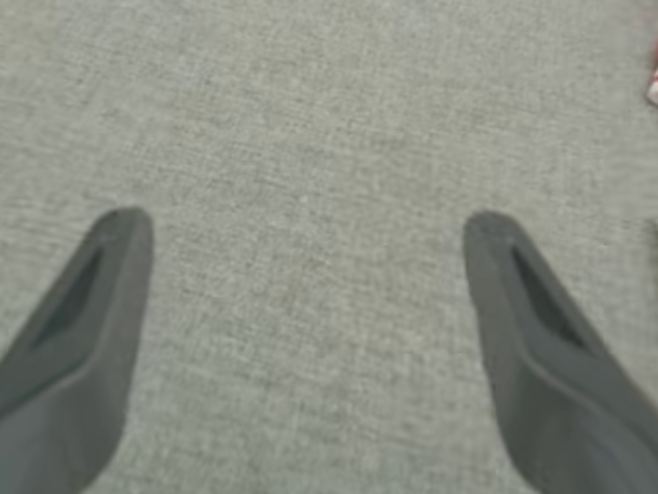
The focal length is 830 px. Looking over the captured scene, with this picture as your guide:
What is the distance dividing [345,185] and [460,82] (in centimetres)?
5.3

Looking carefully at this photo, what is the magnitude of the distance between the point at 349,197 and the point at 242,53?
0.176 ft

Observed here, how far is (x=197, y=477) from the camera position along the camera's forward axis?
0.140 meters

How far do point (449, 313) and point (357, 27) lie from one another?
3.71 inches

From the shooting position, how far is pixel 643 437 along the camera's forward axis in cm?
7.3

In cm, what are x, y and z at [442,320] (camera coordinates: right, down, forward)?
(2.2, 1.4, 16.5)

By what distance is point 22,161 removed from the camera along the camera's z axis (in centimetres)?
17.6

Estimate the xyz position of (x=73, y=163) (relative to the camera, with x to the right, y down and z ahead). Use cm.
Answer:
(-5.4, -1.8, 17.7)

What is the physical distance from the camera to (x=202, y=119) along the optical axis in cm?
19.1

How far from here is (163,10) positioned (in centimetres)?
21.6

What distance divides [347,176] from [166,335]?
0.056 meters

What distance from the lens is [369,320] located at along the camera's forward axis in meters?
0.163

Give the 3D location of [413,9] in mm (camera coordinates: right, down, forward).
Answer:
(25, -69, 236)

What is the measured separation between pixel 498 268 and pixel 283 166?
0.097 meters

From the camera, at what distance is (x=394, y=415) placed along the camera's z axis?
151mm

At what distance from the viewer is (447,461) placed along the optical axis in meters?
0.148

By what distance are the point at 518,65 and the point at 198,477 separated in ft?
0.466

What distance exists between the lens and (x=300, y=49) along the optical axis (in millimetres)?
213
